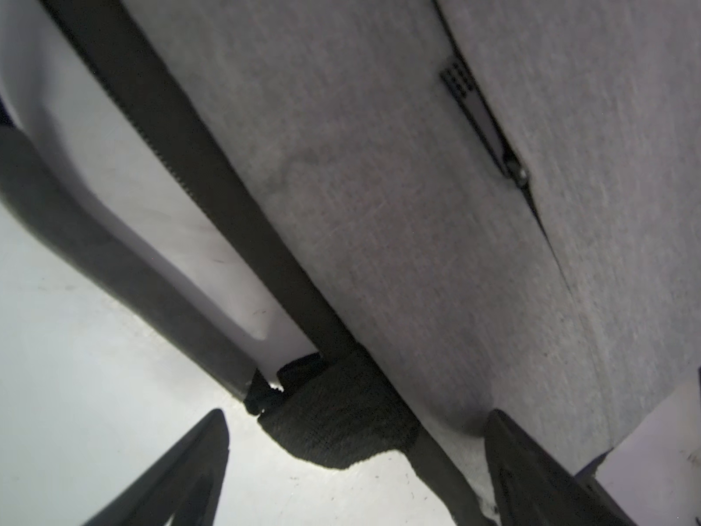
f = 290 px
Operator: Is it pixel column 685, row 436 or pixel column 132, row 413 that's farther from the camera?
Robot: pixel column 685, row 436
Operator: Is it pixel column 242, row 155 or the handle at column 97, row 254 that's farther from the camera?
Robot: the handle at column 97, row 254
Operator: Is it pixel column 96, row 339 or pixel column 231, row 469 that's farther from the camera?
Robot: pixel column 231, row 469
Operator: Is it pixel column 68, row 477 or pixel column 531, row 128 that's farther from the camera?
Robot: pixel column 68, row 477
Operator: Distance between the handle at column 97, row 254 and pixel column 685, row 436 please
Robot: 37.5 centimeters
